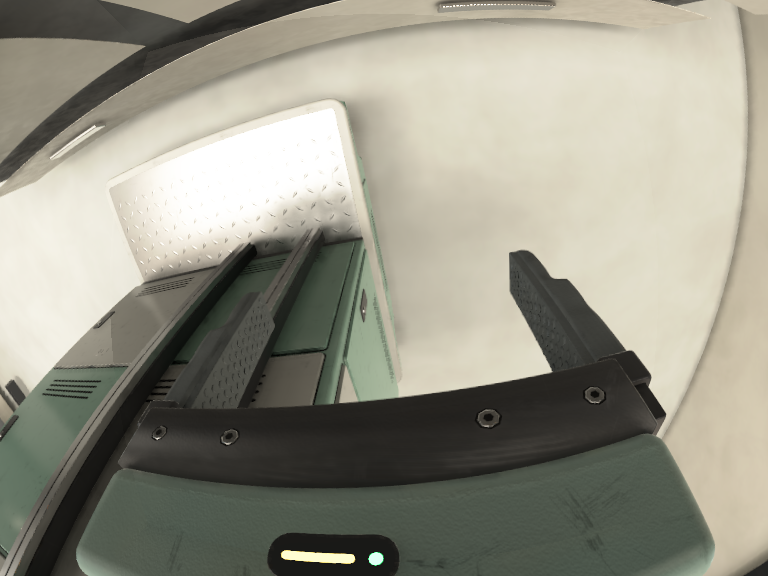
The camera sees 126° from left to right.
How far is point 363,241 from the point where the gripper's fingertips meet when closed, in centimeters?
46.4

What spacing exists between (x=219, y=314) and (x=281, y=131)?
0.327m

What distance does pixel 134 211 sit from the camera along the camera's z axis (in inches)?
24.16

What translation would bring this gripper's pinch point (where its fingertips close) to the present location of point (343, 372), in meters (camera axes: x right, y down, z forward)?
(-0.039, 0.080, 0.177)

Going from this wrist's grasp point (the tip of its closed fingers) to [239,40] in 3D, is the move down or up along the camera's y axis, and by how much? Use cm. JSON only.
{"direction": "up", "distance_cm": 34.1}

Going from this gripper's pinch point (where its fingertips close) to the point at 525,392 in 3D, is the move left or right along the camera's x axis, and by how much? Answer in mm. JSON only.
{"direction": "right", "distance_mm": 26}

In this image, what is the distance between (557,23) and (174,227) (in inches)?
36.97

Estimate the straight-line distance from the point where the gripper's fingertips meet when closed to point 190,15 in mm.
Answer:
341

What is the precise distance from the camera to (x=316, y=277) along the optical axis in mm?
493

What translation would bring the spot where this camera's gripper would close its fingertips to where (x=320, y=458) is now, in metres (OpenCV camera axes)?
(-0.011, 0.028, -0.098)

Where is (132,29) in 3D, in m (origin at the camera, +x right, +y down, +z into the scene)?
(-0.298, -0.306, 0.254)

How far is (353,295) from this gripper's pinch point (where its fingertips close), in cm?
30.2

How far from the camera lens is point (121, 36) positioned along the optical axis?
10.08 inches

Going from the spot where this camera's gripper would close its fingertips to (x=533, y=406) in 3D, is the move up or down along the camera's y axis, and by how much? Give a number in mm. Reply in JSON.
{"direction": "down", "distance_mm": 20}

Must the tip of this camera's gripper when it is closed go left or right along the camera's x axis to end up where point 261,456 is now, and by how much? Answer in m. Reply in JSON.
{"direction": "left", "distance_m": 0.023}

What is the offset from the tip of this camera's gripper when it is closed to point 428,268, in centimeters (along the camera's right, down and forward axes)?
(10.8, -4.9, 68.9)

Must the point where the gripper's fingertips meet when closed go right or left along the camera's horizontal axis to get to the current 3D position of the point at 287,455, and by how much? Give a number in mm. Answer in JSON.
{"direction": "left", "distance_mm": 18}

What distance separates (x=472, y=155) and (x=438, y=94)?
0.152 metres

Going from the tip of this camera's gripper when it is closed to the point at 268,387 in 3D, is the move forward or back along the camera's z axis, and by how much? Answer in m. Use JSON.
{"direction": "forward", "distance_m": 0.147}

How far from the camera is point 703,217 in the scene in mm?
725
